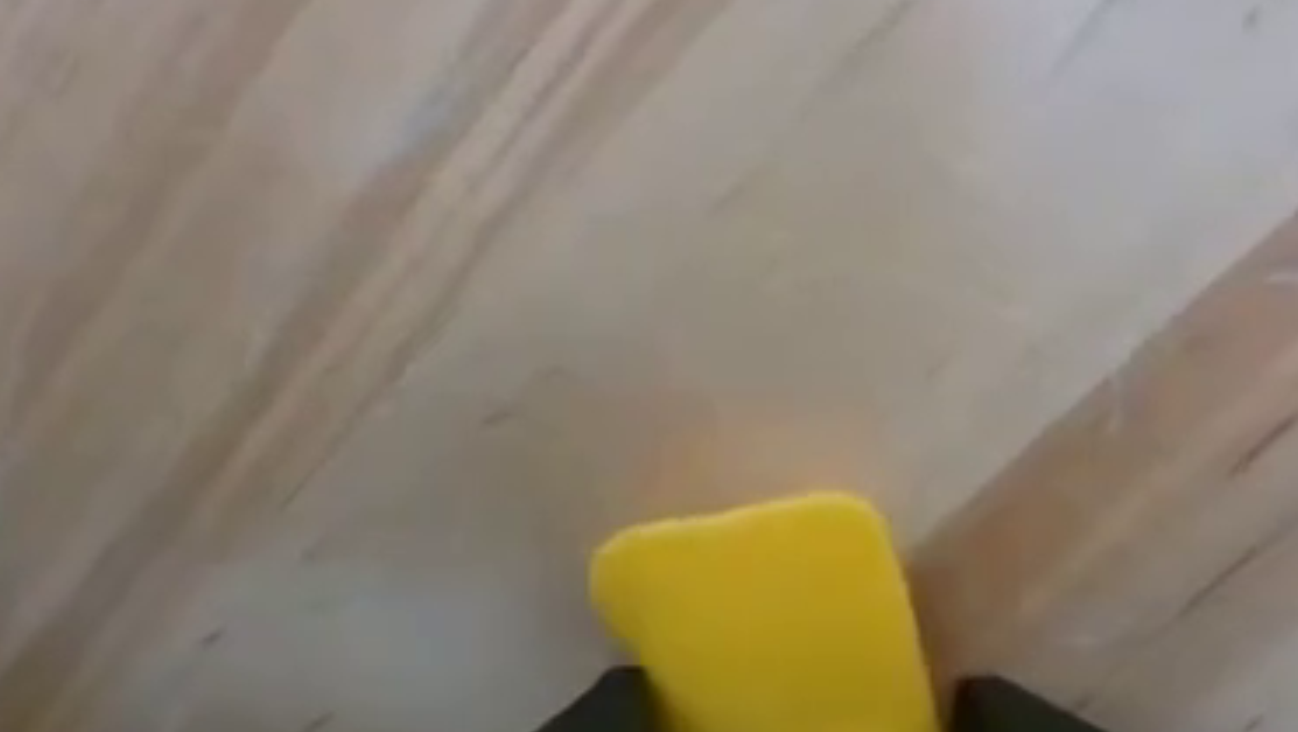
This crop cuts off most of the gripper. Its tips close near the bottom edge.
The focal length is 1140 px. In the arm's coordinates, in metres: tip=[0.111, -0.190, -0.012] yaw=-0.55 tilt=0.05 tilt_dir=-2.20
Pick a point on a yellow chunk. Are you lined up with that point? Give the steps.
Yellow chunk: pixel (767, 705)
Where the gripper would land: (810, 720)
Offset right in the image: about -0.005 m
Offset up in the image: about 0.008 m
Image right, in the arm's axes = (cos(yaw), sin(yaw)) = (cos(-0.55), sin(-0.55)) = (0.853, -0.523)
Image up, in the arm's axes = (-sin(yaw), cos(yaw)) = (0.523, 0.853)
Move = offset right * image right + offset up * image up = -0.005 * (0.853, -0.523) + 0.008 * (0.523, 0.853) = (0.000, 0.009) m
New position = tip + move = (0.111, -0.190) + (0.000, 0.009) = (0.111, -0.181) m
Distance to move = sqrt(0.000^2 + 0.009^2) = 0.009 m
Lined up (within 0.02 m)? 0.009 < 0.02, so yes
